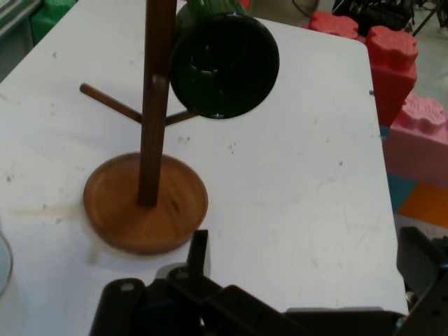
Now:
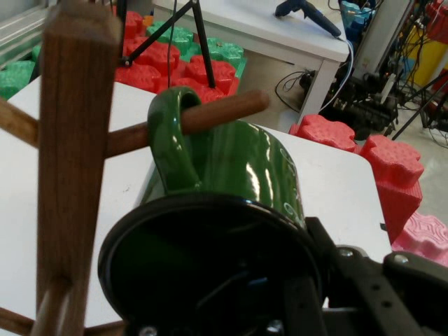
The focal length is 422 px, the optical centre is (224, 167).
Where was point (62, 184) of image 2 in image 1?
[158, 10]
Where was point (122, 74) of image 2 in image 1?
out of view
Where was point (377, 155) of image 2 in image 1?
[377, 43]
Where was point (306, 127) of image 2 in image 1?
[315, 21]
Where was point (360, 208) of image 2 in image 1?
[354, 80]
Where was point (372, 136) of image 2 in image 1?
[373, 27]
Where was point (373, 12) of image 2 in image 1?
out of view
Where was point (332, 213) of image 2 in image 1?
[330, 84]
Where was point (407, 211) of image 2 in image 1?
[404, 91]
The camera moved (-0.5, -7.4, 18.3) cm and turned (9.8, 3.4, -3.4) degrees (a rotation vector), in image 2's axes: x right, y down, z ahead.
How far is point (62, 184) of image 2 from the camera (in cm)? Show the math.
Same point in image 1: (158, 10)
Lens distortion: small
With the camera's turn undone = (158, 10) rotated by (-9.8, -3.4, 3.4) degrees = (143, 83)
Disparity in y = 83 − 184 = -101 px
Pixels from centre = 83 − 167 = -84 px
Depth = (focal length × move down − pixels from centre × move ahead) ÷ disparity = (422 × (-7.4) − (-84) × 18.3) ÷ (-101) = (-3122.8 − (-1537.2)) ÷ (-101) = -1585.6 ÷ (-101) = 15.7 cm
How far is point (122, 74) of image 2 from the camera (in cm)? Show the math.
Same point in image 1: out of view, so can't triangulate
Estimated depth ≈ 95.9 cm
